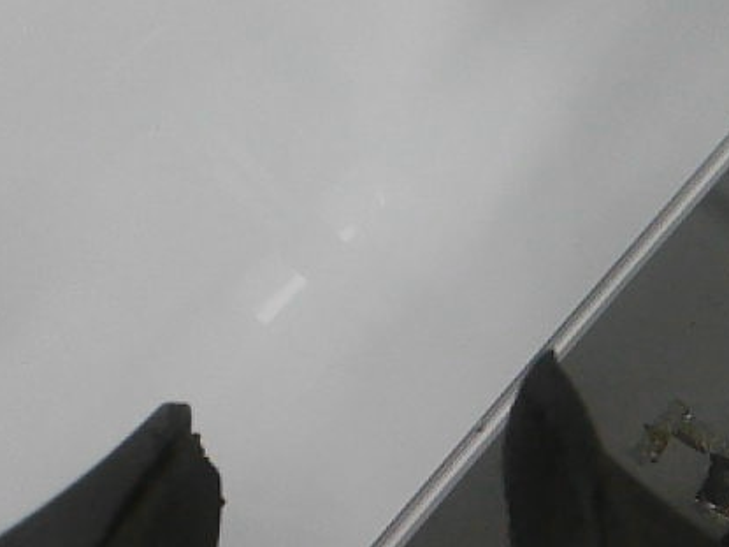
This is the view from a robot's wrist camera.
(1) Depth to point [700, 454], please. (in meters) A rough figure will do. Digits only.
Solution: 1.09
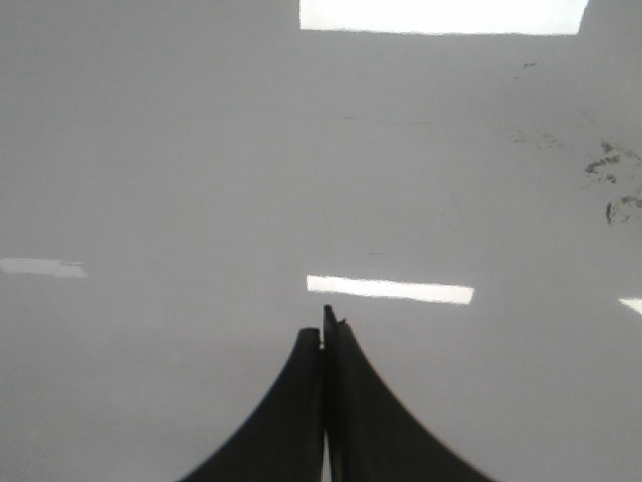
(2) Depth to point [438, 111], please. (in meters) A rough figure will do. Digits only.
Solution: 0.35
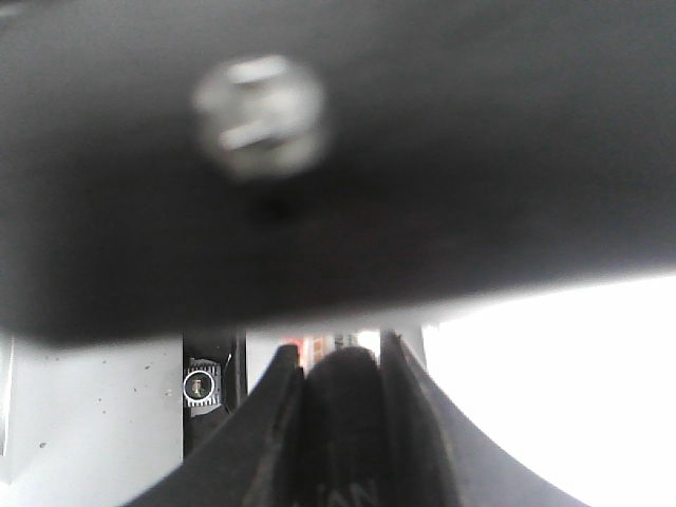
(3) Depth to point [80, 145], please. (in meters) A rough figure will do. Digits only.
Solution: 0.18
